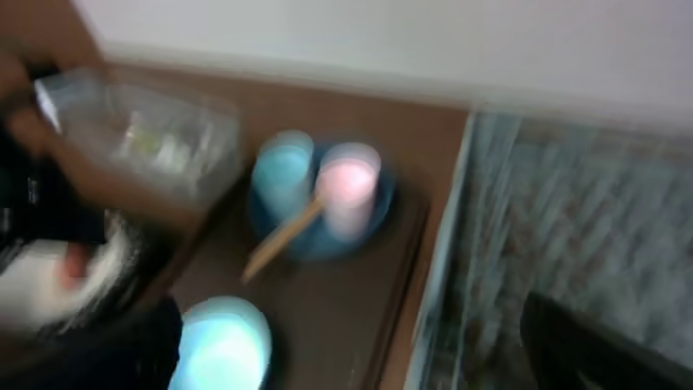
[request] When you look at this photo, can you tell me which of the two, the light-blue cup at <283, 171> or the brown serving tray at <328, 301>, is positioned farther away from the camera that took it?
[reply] the light-blue cup
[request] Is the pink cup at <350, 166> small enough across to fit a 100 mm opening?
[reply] yes
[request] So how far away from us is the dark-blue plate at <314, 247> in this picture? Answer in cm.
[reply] approx. 47.6 cm
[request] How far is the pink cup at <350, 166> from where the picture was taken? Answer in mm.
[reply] approx. 473 mm
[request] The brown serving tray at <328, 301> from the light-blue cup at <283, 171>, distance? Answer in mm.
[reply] approx. 192 mm
